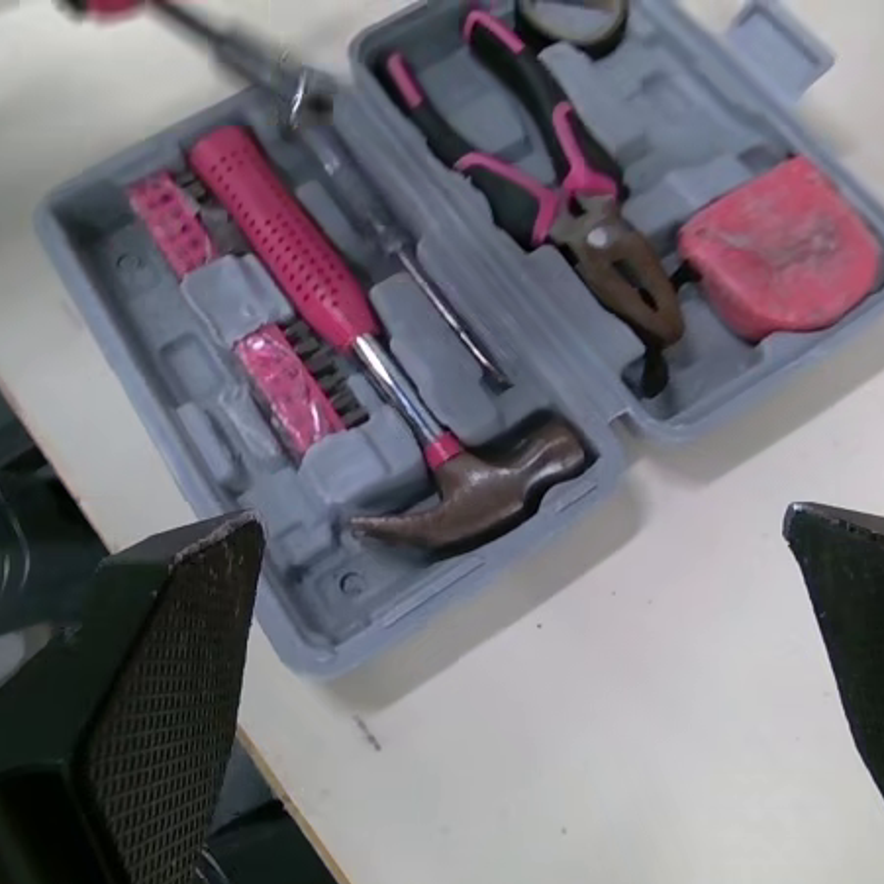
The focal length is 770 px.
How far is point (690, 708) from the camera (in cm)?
22.7
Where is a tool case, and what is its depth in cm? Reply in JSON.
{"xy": [690, 106], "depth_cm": 28.7}
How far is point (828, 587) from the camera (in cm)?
9.3
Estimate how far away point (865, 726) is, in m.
0.09
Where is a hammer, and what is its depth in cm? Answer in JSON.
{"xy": [487, 494], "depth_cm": 23.3}
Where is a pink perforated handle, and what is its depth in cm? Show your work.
Position in the image: (230, 161)
Opposite edges: (259, 256), (310, 219)
Span in pixels = √((310 − 259)² + (256 − 219)²) = 63 px
True span ≈ 2.2 cm
Depth = focal length × true span ÷ span in pixels = 770 × 2.2 ÷ 63 = 26.9 cm
